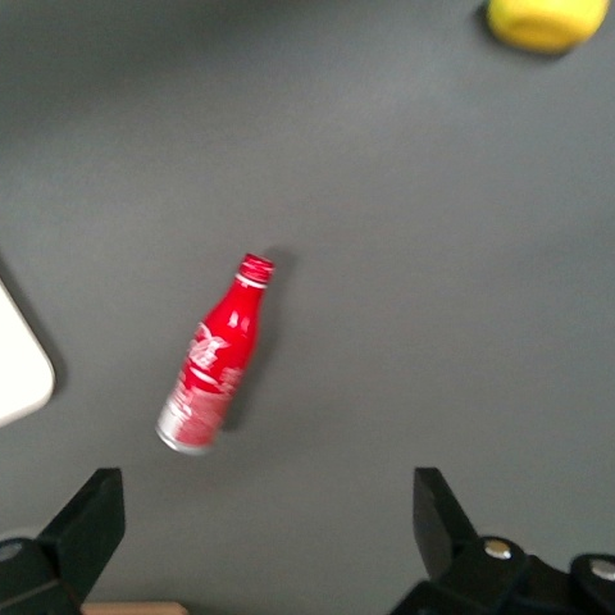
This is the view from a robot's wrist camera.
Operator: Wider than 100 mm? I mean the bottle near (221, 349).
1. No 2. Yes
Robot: 1.
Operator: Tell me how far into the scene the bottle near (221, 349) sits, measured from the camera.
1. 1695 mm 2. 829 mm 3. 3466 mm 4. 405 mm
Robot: 4.
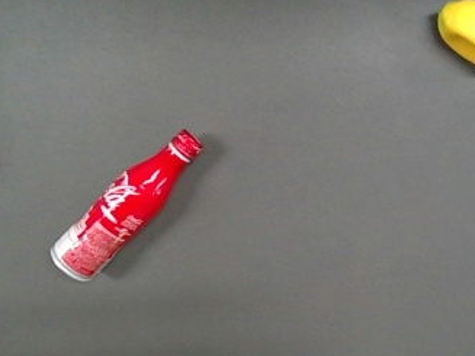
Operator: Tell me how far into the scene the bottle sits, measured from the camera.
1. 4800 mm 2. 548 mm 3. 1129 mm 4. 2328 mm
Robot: 2.
